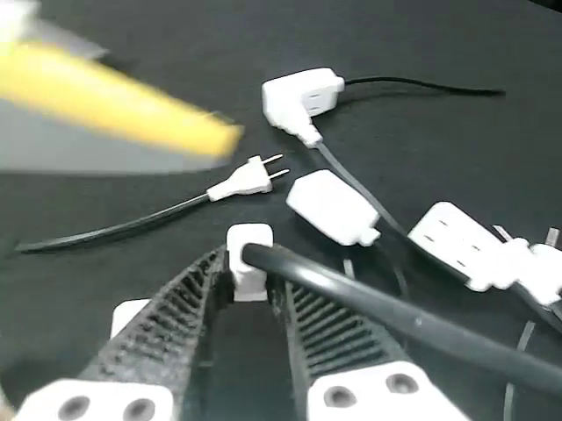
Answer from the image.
How far does the held plug located at [250, 283] lie from the point of view of this shot? I need it in m. Reply in plain English.
Answer:
0.131 m.
How far from the camera would you say pixel [223, 254] is? I need it in m. Reply in plain English.
Answer:
Estimated at 0.131 m.
From the camera, how far is pixel [496, 242]? I need it in m. Reply in plain English.
Answer:
It's roughly 0.223 m from the lens.
Please estimate how far the held plug located at [250, 283] lies from pixel [135, 345]. I need it in m. Reply in plain English.
Answer:
Approximately 0.048 m.
Checking: how far is pixel [143, 323] from my camera right now? I need it in m. Reply in plain English.
Answer:
0.096 m from the camera.
